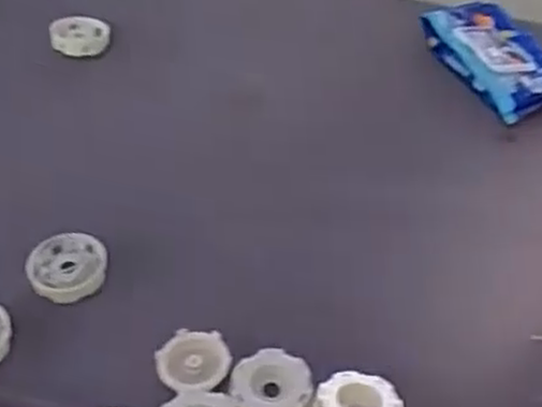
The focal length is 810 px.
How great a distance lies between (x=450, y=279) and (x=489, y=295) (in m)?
0.042

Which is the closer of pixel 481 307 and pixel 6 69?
pixel 481 307

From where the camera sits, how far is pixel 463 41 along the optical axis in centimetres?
88.0

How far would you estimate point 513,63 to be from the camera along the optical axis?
864mm

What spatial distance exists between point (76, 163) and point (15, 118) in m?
0.094

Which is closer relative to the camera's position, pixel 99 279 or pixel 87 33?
pixel 99 279

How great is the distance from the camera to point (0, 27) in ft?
3.342

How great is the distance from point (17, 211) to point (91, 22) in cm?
26.1

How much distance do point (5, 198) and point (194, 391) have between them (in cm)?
51.3

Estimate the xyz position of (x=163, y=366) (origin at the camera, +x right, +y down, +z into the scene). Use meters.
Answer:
(-0.081, 0.124, 0.619)

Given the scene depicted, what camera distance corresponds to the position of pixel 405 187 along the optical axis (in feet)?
2.637

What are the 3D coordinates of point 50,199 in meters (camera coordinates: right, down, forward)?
(-0.269, -0.005, 0.998)

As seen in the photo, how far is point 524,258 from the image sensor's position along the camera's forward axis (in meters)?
0.740

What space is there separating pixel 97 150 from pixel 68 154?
0.131 feet

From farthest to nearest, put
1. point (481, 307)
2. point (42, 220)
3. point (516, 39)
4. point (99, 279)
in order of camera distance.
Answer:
point (42, 220), point (516, 39), point (481, 307), point (99, 279)

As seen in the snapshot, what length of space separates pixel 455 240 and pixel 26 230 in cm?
54.3

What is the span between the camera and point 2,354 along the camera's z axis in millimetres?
647

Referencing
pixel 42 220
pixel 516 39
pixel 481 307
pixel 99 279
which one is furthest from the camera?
pixel 42 220

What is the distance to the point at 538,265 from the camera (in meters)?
0.733

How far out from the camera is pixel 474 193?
2.529 feet

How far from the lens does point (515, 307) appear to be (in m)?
0.740

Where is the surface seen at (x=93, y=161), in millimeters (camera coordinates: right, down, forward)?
(-211, -50, 973)

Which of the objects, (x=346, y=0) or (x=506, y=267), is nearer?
(x=506, y=267)
